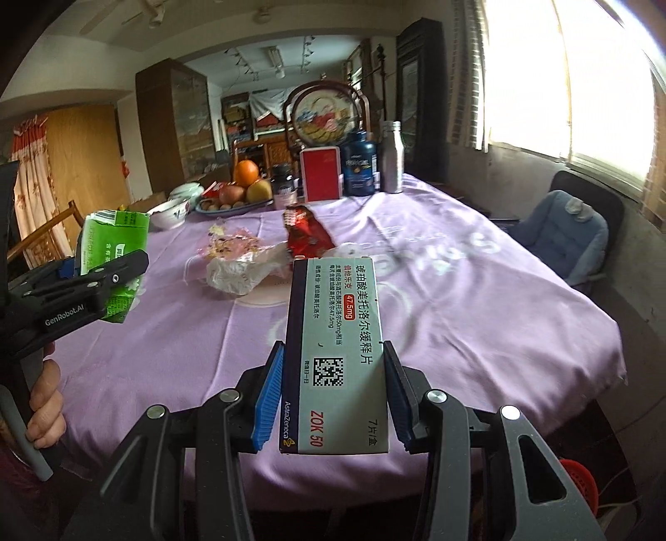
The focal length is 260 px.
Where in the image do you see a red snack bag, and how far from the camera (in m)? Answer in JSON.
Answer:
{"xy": [306, 232], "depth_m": 0.314}

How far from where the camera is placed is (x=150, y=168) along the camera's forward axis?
1.869 metres

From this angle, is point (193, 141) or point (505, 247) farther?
point (193, 141)

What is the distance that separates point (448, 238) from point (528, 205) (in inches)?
39.97

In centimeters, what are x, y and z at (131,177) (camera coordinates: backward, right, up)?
(-184.0, -206.6, 108.5)

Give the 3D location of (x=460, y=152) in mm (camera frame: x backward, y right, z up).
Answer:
(-1453, 882, 910)

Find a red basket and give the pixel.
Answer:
(576, 478)

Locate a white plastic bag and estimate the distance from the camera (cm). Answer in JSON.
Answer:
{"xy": [239, 273], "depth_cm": 34.1}

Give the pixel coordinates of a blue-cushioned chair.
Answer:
(578, 232)

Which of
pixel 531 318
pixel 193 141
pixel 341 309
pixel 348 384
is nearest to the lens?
pixel 348 384

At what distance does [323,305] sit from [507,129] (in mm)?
1483

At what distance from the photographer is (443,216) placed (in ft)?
1.680

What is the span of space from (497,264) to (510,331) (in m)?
0.147

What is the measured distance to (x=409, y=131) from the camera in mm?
1752

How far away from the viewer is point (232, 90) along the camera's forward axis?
12.034ft

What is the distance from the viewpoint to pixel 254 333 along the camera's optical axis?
264 mm

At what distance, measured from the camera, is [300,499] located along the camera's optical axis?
129mm

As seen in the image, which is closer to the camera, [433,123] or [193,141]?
[433,123]

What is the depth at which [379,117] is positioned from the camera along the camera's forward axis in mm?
2272

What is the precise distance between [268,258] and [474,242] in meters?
0.342

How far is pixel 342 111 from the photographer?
65.0 cm
